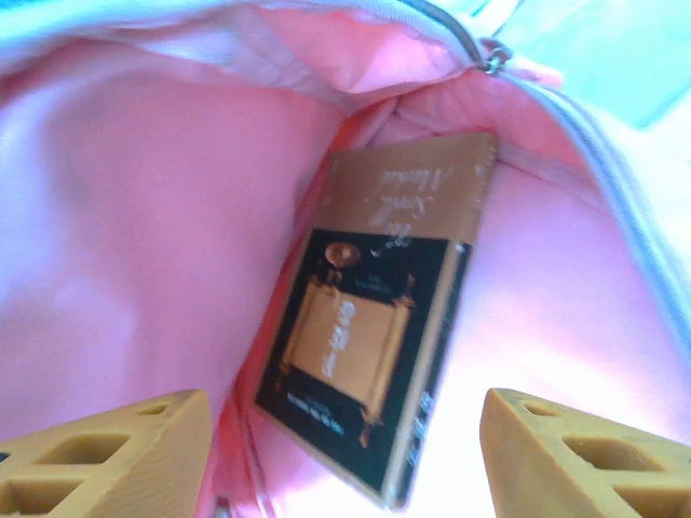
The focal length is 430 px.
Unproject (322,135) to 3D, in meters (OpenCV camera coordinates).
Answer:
(-0.015, -0.088, 0.309)

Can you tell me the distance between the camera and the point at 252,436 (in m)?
0.316

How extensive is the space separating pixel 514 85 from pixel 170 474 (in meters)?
0.217

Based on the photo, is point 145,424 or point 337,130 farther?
point 337,130

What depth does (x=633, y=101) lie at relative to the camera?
232 mm

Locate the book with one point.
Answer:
[371,324]

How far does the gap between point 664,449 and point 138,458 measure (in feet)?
0.270

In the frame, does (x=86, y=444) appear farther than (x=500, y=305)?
No

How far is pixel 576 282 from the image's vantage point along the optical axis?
8.21 inches

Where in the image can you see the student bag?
(130, 215)

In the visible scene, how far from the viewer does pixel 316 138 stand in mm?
305

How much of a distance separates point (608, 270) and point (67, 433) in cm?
21.8

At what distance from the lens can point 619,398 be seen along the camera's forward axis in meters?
0.186

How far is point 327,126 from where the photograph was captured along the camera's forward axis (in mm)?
309

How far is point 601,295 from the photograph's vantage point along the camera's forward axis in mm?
201

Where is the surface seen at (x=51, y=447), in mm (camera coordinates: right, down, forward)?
(-47, 31, 68)

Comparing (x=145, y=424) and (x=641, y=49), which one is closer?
(x=145, y=424)

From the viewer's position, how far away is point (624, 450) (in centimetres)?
7.0
